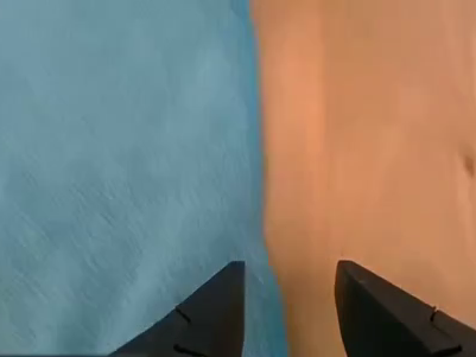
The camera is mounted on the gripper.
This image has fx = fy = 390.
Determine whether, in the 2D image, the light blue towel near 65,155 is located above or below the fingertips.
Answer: The light blue towel near 65,155 appears above the fingertips in the 2D image.
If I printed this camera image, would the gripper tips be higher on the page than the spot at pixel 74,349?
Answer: Yes.
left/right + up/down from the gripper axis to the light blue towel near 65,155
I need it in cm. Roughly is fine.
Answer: You'd move 7 centimeters left and 3 centimeters up.
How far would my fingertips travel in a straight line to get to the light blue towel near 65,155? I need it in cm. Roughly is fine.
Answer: That's about 9 centimeters.
